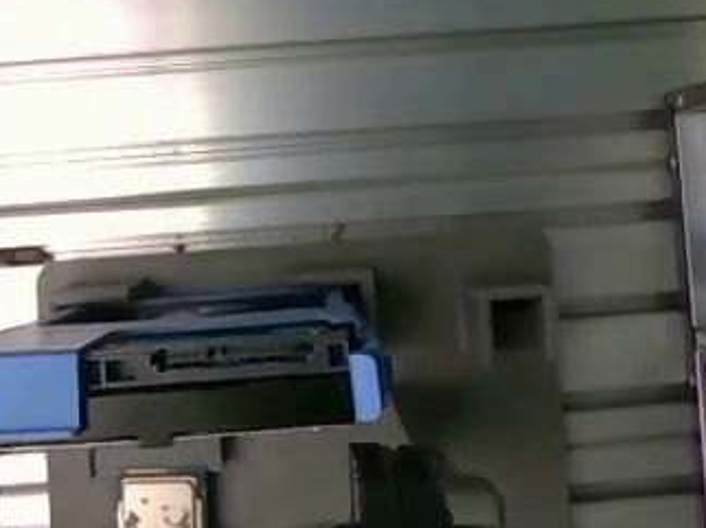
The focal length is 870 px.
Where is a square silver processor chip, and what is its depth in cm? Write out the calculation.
Location: (163, 504)
Opposite edges: (117, 515), (202, 515)
Span in the image = 202 − 117 = 85 px
Physical span ≈ 3.4 cm
Distance from the camera = focal length × physical span / span in the image = 870 × 3.4 / 85 = 34.8 cm
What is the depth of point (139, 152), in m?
0.374
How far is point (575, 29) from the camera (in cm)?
38.0
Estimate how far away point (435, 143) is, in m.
0.377
